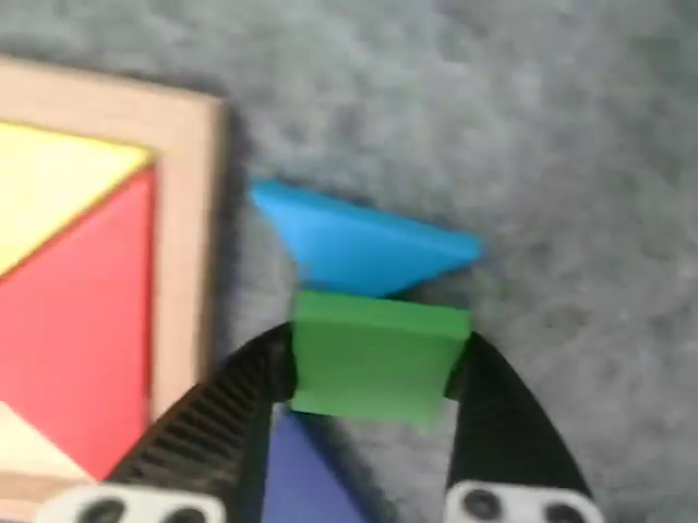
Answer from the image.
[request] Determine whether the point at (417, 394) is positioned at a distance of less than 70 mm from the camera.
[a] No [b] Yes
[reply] [a]
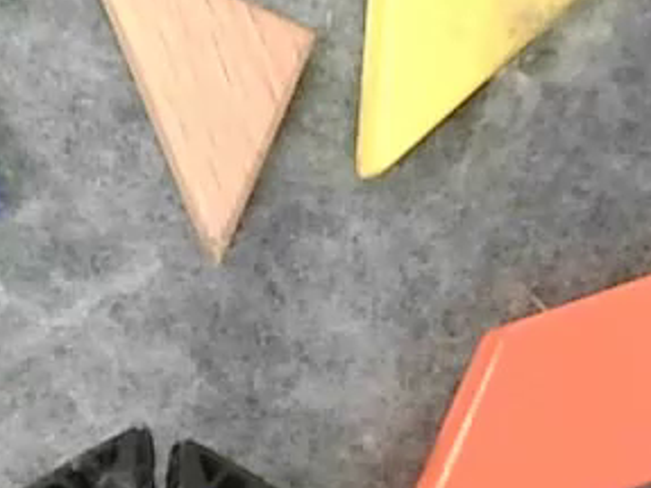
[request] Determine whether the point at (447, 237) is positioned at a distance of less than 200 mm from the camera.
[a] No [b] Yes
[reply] [b]
